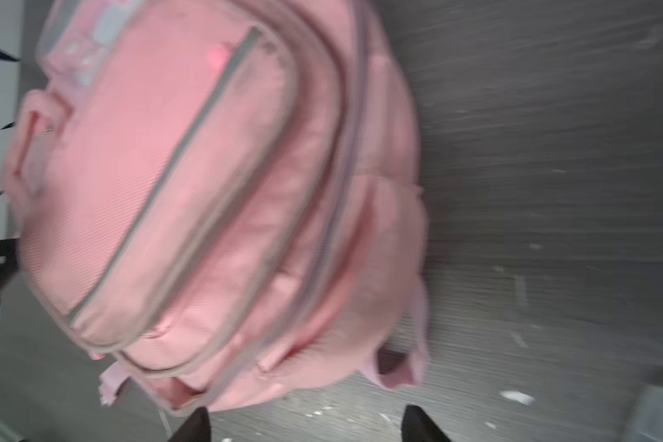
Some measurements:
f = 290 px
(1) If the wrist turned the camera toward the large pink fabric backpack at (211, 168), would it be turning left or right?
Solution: left
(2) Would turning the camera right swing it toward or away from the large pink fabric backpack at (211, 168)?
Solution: away from
